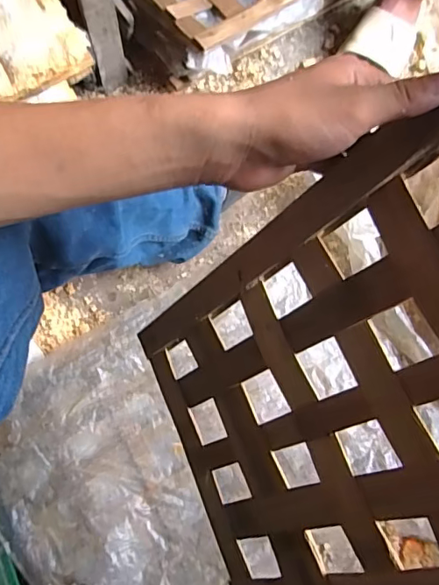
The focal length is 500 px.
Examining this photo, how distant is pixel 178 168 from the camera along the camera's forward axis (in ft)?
0.90

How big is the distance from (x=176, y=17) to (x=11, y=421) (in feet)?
2.12

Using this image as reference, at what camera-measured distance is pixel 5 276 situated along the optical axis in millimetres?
350

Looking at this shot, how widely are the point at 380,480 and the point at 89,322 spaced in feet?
1.74

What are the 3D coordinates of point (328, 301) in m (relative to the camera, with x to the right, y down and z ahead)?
(0.075, 0.004, 0.354)

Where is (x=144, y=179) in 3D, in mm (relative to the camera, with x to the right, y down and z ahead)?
(-43, -64, 276)

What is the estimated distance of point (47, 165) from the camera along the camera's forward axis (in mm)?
261

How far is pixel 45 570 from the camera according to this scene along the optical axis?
0.64 m

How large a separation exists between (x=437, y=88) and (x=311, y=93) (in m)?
0.07

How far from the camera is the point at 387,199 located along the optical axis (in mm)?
311

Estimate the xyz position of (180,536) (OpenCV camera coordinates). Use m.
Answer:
(-0.052, 0.307, 0.650)

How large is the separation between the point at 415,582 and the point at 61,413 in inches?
18.71

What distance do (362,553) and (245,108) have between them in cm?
31.9

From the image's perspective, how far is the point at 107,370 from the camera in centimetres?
69.0

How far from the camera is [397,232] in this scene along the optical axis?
0.31 metres

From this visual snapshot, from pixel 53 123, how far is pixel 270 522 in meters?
0.36

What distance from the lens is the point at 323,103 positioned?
0.25 m

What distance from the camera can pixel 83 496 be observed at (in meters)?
0.65
